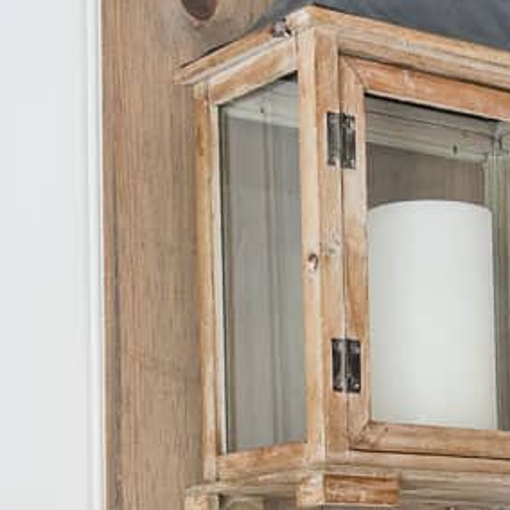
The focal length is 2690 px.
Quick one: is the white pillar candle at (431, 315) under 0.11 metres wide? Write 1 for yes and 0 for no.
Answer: 1
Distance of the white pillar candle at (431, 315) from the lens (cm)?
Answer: 176.7 centimetres
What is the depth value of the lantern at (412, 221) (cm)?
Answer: 176.2 centimetres
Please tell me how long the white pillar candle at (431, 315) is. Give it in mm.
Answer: 146 millimetres
